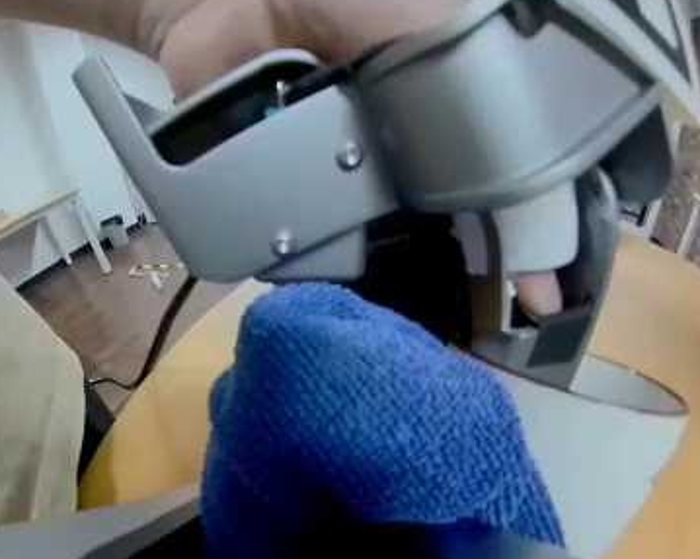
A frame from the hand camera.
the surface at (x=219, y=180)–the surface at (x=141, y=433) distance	20 centimetres
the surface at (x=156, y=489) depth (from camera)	12 centimetres
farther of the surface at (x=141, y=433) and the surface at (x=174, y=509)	the surface at (x=141, y=433)
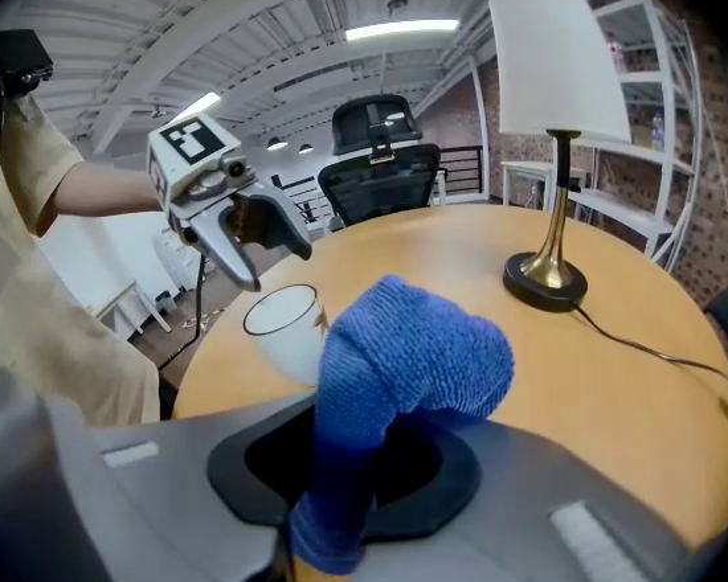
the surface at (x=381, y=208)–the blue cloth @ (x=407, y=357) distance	96 centimetres
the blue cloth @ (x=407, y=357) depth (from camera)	7 centimetres
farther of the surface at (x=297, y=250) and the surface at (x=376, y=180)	the surface at (x=376, y=180)
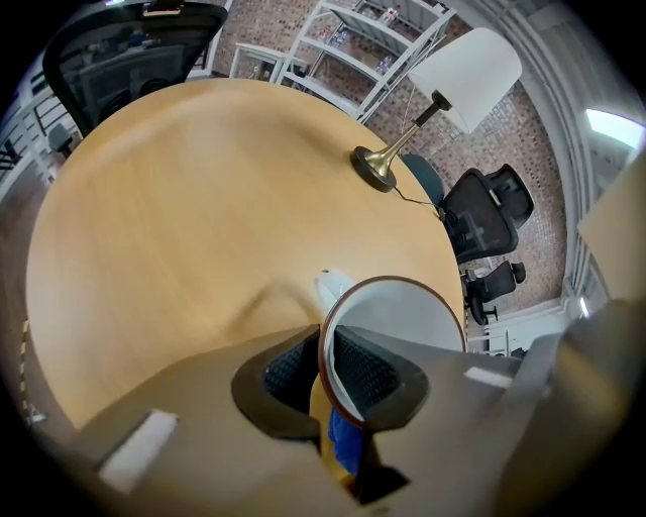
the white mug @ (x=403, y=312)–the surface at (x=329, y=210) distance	16 centimetres
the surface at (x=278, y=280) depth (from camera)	14 centimetres
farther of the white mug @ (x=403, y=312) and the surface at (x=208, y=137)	the surface at (x=208, y=137)
